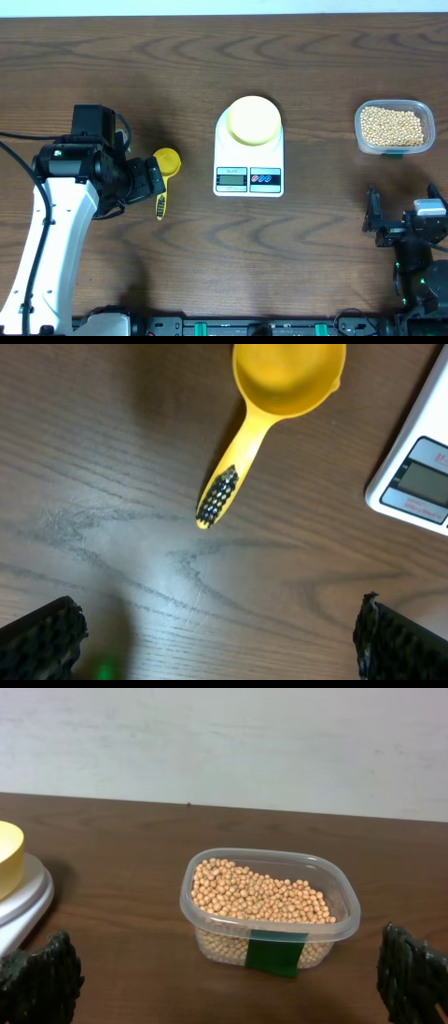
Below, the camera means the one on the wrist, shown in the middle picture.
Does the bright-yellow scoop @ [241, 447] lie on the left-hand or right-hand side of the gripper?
right

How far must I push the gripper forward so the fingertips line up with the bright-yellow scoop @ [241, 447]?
119 millimetres

